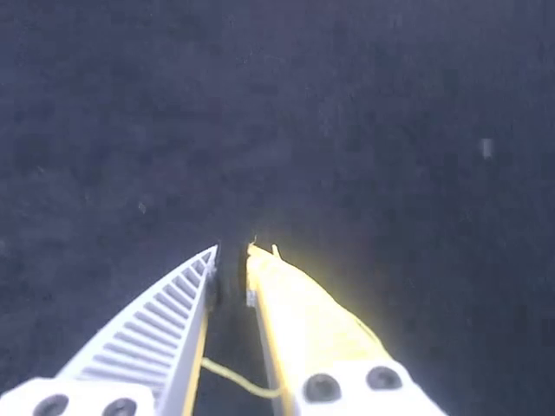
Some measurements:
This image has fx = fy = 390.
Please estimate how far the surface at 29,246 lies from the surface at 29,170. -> It's about 29 millimetres.
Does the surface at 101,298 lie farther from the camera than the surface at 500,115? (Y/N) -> N
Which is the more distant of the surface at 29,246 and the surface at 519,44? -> The more distant is the surface at 519,44.
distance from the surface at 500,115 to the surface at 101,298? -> approx 219 millimetres
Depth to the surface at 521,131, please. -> Roughly 218 millimetres.
